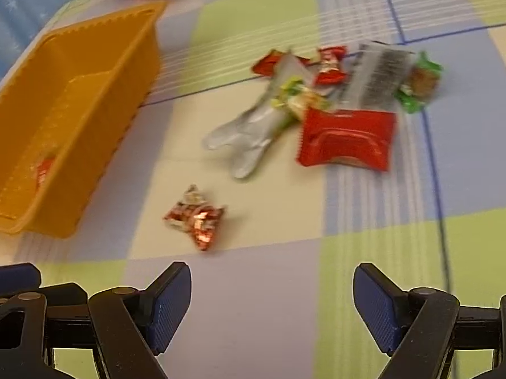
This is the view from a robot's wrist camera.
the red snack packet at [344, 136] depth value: 26.2 cm
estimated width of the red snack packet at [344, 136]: 3.4 cm
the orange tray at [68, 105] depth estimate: 46.8 cm
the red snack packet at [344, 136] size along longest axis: 5.8 cm
